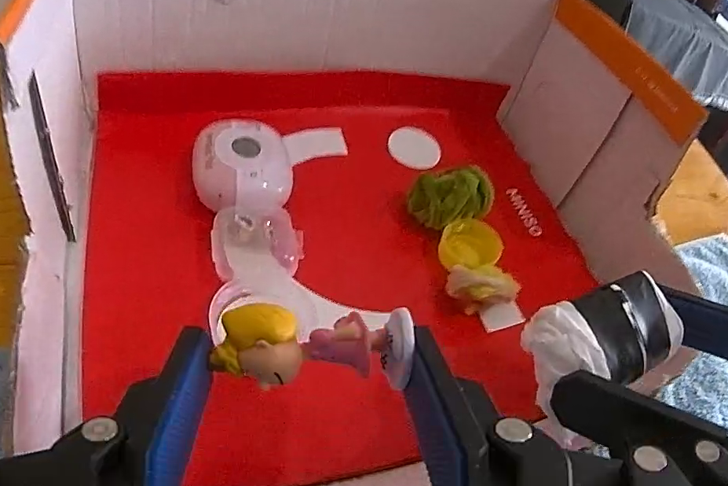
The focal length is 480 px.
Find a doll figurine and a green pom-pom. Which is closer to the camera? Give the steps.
Doll figurine: at (263, 350), depth ≈ 11.0 cm
Green pom-pom: at (446, 197), depth ≈ 22.2 cm
Compare the depths: 11.0 < 22.2
Closer to the camera: doll figurine
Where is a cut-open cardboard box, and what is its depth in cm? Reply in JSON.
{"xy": [594, 115], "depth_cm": 23.5}
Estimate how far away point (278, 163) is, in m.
0.22
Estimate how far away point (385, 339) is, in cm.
11.3
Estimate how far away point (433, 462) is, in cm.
8.4
